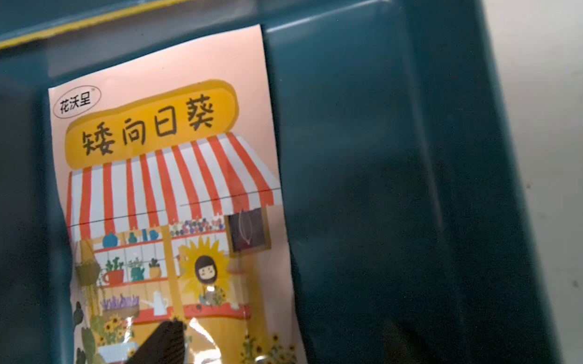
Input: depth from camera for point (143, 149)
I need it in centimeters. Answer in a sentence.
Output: The estimated depth of point (143, 149) from the camera is 13.5 centimeters.
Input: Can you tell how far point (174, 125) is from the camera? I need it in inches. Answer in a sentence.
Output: Point (174, 125) appears at a camera distance of 5.2 inches.
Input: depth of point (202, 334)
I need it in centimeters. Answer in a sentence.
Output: Relative to the camera, point (202, 334) sits at a depth of 13.0 centimeters.
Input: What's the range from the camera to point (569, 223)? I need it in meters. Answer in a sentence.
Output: Relative to the camera, point (569, 223) sits at a depth of 0.116 meters.
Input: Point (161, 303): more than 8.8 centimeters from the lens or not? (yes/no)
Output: yes
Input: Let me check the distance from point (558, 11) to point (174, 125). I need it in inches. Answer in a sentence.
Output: The distance of point (558, 11) from point (174, 125) is about 6.2 inches.
